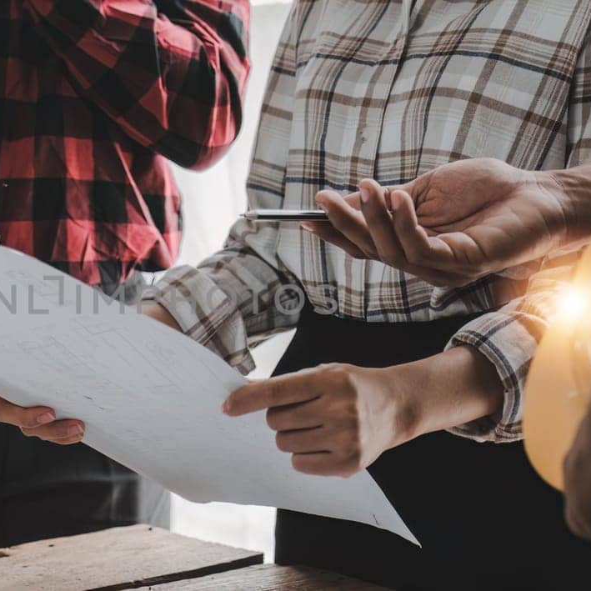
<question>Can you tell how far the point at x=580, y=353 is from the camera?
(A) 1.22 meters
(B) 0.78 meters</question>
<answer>(B) 0.78 meters</answer>
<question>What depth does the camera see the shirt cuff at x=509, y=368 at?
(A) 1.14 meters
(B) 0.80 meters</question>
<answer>(A) 1.14 meters</answer>
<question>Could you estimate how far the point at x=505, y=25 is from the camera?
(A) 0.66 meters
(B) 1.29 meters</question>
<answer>(B) 1.29 meters</answer>
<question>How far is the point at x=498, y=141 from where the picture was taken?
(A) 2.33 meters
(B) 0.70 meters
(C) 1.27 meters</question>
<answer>(C) 1.27 meters</answer>
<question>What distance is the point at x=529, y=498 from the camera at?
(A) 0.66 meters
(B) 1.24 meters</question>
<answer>(B) 1.24 meters</answer>
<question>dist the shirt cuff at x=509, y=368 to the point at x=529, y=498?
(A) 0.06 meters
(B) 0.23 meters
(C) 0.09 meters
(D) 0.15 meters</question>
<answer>(D) 0.15 meters</answer>
